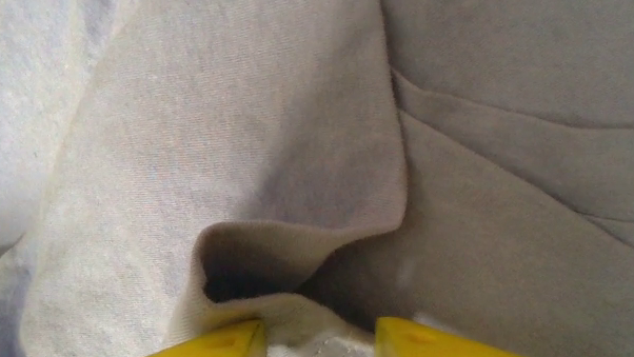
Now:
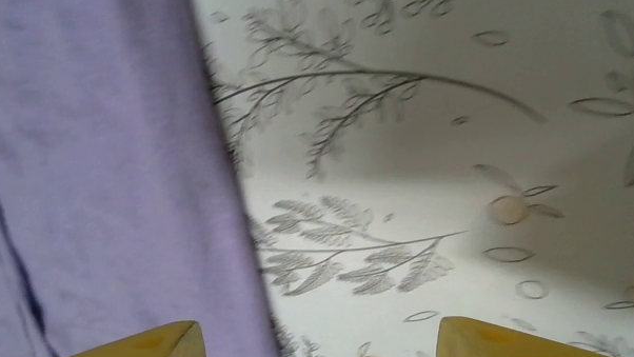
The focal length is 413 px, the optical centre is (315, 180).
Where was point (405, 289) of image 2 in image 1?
out of view
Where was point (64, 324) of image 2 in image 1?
out of view
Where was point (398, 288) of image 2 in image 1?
out of view
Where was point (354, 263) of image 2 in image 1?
out of view
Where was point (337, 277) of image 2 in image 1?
out of view
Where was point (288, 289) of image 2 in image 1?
out of view
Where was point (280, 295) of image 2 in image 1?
out of view
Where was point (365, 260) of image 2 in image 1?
out of view
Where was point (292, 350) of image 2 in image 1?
out of view
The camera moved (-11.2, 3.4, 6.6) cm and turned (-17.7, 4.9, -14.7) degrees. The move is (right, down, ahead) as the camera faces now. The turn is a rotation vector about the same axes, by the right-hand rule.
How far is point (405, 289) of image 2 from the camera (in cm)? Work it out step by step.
In image 1: out of view, so can't triangulate
Depth by eye ≈ 12.4 cm
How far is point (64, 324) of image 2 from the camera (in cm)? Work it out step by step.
In image 1: out of view, so can't triangulate
Depth by eye ≈ 22.8 cm
